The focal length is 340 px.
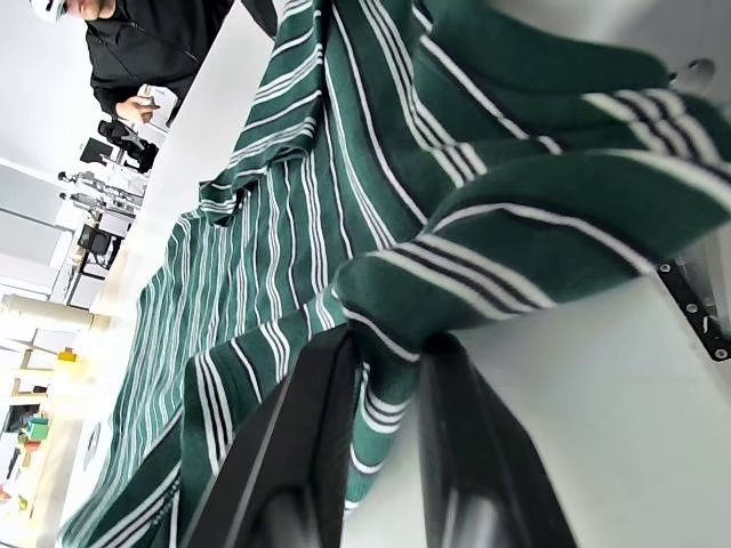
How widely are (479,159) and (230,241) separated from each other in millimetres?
213

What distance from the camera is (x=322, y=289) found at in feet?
0.520

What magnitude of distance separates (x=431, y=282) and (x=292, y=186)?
14.7 centimetres

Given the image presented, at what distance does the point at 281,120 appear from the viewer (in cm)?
22.5

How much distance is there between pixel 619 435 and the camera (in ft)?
0.278

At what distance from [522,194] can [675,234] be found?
0.101 ft

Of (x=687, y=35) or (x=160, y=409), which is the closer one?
(x=687, y=35)

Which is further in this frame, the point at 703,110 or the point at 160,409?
the point at 160,409

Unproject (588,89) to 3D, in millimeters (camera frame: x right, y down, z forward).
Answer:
(55, -53, 89)

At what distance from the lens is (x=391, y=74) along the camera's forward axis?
15.6cm

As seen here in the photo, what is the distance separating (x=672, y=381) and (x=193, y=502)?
0.525 ft

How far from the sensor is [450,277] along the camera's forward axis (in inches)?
3.14

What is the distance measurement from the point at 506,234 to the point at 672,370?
51 millimetres

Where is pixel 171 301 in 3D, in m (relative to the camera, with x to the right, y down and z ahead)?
(-0.200, 0.005, 0.343)

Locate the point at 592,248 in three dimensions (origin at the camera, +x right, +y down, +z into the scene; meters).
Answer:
(0.047, -0.010, 0.074)

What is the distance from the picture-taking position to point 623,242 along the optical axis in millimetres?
73

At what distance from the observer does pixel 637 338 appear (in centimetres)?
8.7

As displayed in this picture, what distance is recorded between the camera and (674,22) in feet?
0.324

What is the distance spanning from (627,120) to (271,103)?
0.713 ft

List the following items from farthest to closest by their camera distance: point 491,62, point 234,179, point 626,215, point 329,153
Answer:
point 234,179
point 329,153
point 491,62
point 626,215

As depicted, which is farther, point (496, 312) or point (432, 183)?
point (432, 183)

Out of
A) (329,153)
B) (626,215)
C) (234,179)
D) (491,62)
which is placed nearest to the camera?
(626,215)

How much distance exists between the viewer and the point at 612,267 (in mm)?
74
